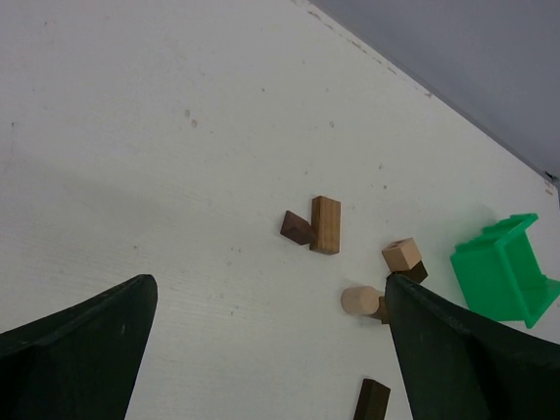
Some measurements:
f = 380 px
If the items were listed from top to bottom as they appear in the image, would the tan short cylinder near (358, 301) come after the brown rectangular block near (326, 210)?
[a] no [b] yes
[b]
Suppose the image is rotated 180 degrees. Which of the tan short cylinder near (358, 301) or the brown rectangular block near (326, 210) would end up nearer the bottom edge?
[a] the tan short cylinder [b] the brown rectangular block
[b]
